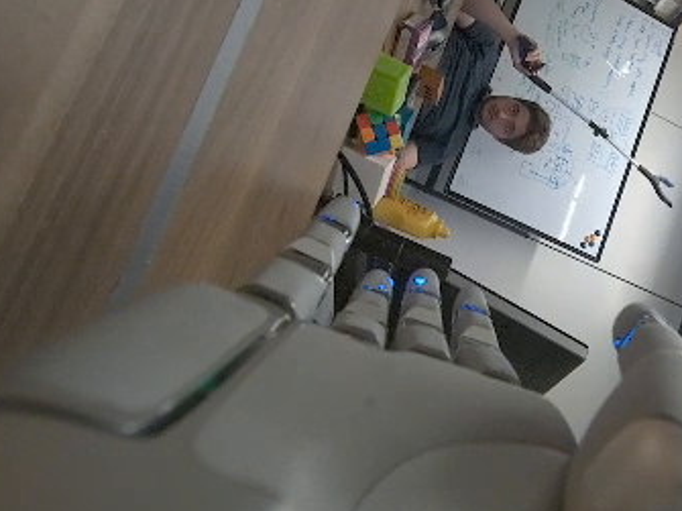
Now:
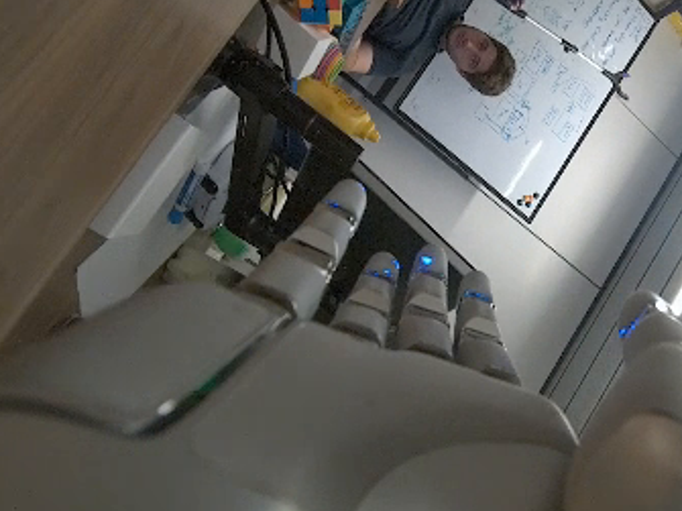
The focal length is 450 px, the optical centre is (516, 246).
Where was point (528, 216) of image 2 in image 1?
[594, 255]
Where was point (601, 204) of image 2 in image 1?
[664, 222]
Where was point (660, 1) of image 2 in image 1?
[673, 9]
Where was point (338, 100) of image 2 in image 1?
[406, 209]
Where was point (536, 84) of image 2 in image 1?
[572, 127]
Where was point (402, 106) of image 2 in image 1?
[451, 186]
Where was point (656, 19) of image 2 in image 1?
[674, 28]
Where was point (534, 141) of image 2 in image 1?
[583, 181]
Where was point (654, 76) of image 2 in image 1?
out of view
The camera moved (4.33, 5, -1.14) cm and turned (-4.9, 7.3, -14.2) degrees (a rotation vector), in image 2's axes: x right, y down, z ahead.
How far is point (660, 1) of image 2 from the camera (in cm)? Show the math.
Same point in image 1: (673, 9)
Lens distortion: small, but non-square pixels can throw off triangulation
Depth by eye ≈ 225.8 cm
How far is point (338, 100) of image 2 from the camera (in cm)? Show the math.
Same point in image 1: (406, 209)
Lens distortion: small, but non-square pixels can throw off triangulation
Depth by eye ≈ 84.9 cm
